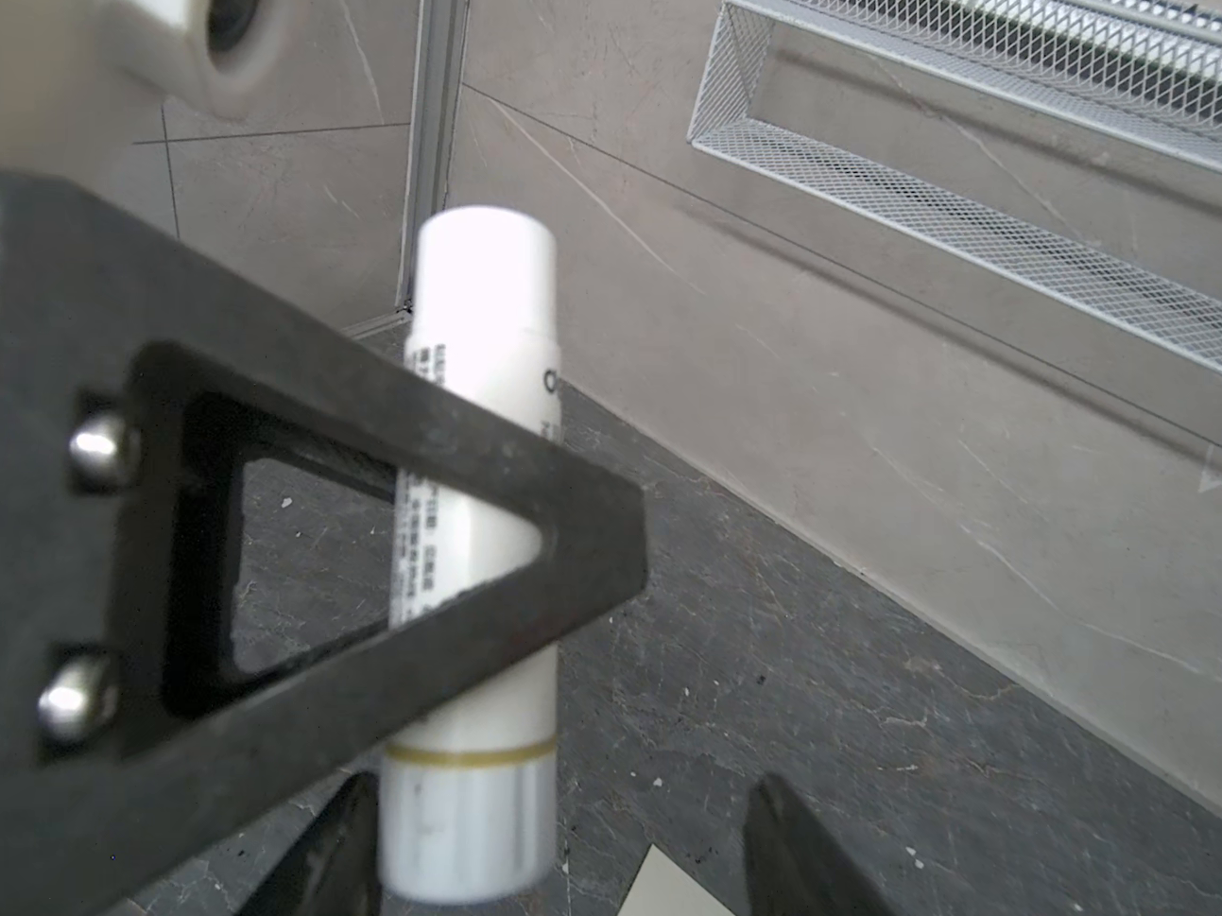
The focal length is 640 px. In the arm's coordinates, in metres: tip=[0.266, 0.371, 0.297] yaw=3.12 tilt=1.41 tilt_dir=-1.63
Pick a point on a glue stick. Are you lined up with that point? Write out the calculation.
Glue stick: pixel (482, 302)
Spot straight below the gripper: (561, 800)
Error right in the picture ≈ -0.024 m
Error up in the picture ≈ 0.040 m
Picture right, in the arm's axes = (cos(yaw), sin(yaw)) = (cos(3.12), sin(3.12)) = (-1.000, 0.022)
Picture up, in the arm's axes = (-sin(yaw), cos(yaw)) = (-0.022, -1.000)
Move = error right · picture right + error up · picture up = -0.024 · (-1.000, 0.022) + 0.040 · (-0.022, -1.000) = (0.023, -0.041) m
Target = tip + move = (0.266, 0.371) + (0.023, -0.041) = (0.289, 0.330) m
Distance to move = √(0.023² + (-0.041)²) = 0.047 m
Lined up (within 0.02 m)? 0.047 ≥ 0.02, so no
